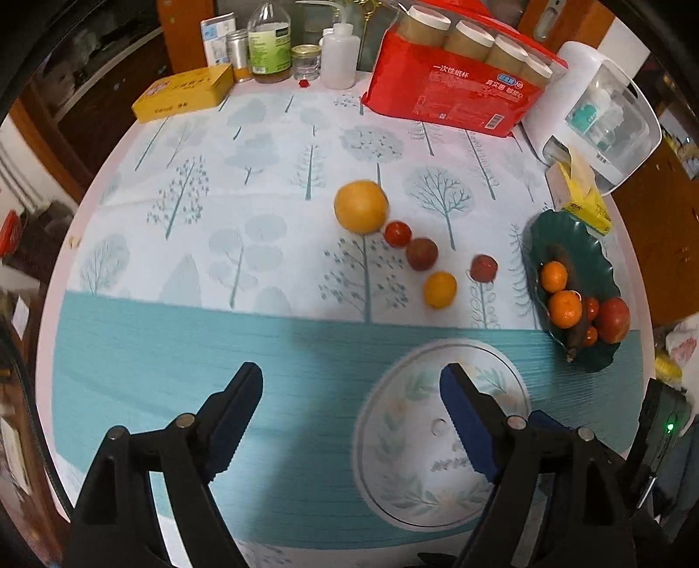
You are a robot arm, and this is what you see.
### Packing a shelf left to right in the order shown in the photo, does the orange near (564, 304) go in before or after the big yellow-orange fruit near (360, 202)? Answer in JSON.
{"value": "after"}

### Starting at the middle of the photo, does the path to the orange near (564, 304) head away from or towards the left border? Answer in JSON.
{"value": "away from"}

